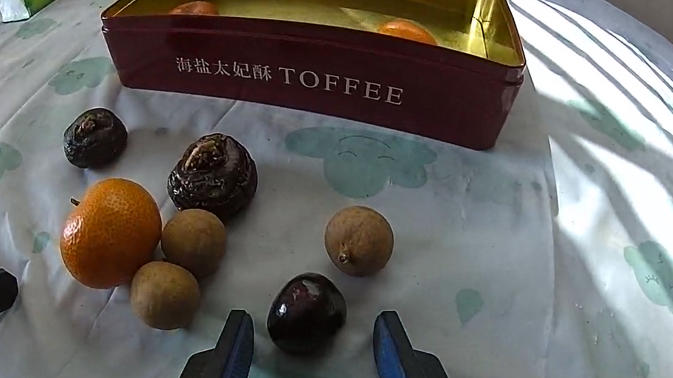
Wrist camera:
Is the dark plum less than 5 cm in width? Yes.
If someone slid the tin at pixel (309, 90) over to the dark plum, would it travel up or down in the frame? Down.
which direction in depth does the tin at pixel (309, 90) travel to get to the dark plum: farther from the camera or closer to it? Closer.
